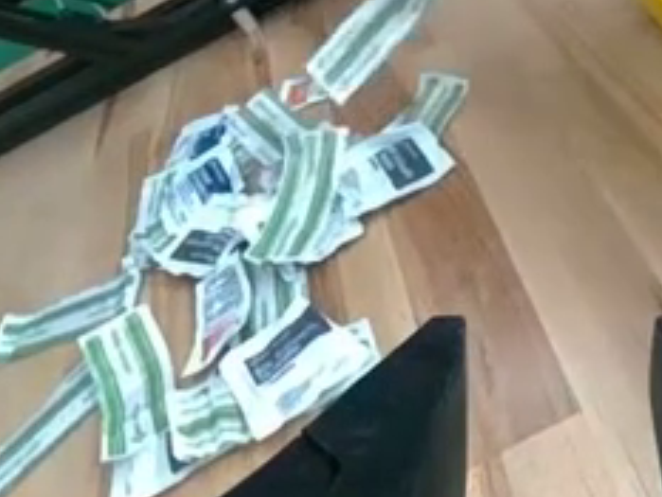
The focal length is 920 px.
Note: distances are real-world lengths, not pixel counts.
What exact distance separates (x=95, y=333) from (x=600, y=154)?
24.7 cm

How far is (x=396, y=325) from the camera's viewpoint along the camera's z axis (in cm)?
36.3

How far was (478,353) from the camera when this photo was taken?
329 millimetres

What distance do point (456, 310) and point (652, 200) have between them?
8.6 centimetres

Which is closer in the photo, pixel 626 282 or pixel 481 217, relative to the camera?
pixel 626 282

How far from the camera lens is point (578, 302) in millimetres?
321

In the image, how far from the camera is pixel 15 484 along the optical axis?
1.366ft

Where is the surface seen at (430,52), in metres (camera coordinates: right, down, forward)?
(0.057, -0.110, 0.506)

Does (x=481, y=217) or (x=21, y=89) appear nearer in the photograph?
(x=481, y=217)

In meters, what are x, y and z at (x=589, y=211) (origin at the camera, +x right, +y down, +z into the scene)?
(0.102, -0.014, 0.350)

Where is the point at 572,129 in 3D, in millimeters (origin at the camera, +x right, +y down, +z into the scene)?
(107, -53, 392)

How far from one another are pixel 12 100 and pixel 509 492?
0.570 meters

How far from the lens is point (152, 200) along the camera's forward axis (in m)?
0.529

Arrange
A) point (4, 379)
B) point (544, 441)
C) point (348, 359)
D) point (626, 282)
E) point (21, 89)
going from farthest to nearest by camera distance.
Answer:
point (21, 89) → point (4, 379) → point (348, 359) → point (626, 282) → point (544, 441)

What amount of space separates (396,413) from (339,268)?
12.92 inches

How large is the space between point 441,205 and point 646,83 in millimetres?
106

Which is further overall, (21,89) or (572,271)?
(21,89)

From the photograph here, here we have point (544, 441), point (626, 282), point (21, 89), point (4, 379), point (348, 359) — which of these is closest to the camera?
point (544, 441)

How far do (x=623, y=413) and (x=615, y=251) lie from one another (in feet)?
0.234

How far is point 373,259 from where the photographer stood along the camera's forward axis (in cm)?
40.0

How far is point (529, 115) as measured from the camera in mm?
416

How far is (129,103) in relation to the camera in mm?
666

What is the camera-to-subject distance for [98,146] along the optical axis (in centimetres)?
64.0
